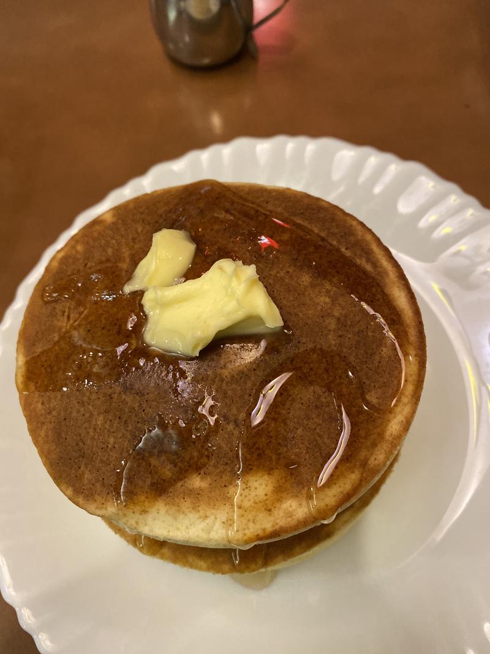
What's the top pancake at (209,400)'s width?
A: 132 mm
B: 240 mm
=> A
